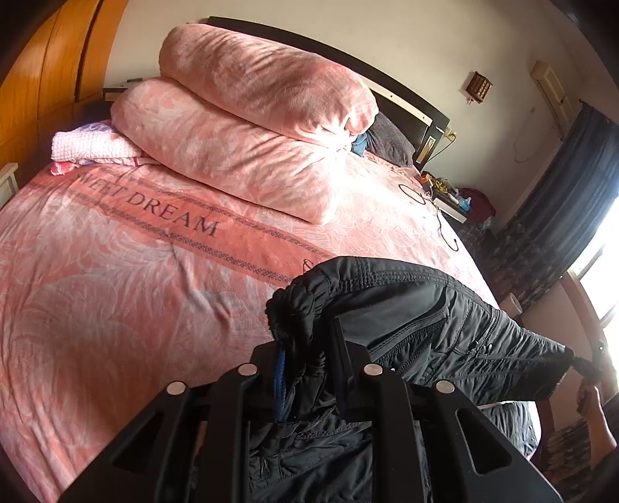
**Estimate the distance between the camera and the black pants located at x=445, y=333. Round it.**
~16 cm.

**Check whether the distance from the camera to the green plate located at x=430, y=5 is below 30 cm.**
I don't see the green plate anywhere in the frame.

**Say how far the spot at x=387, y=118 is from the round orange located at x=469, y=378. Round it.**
This photo doesn't show any round orange.

